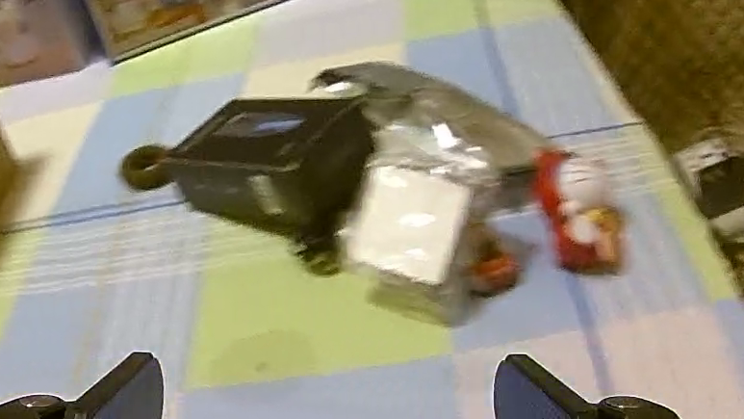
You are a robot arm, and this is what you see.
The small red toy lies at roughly 15.2 inches from the camera.
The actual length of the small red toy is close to 3.1 inches.
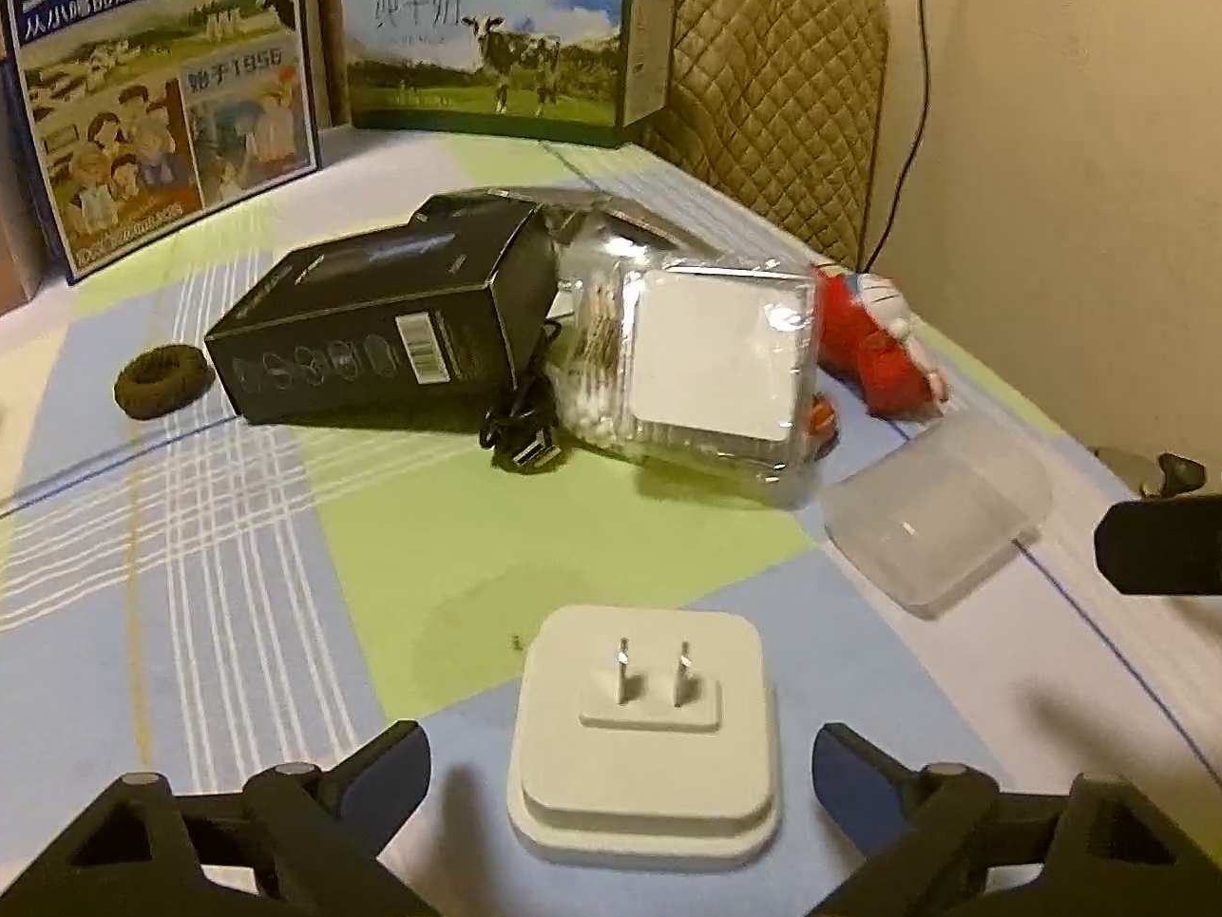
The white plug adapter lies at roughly 6.1 inches from the camera.
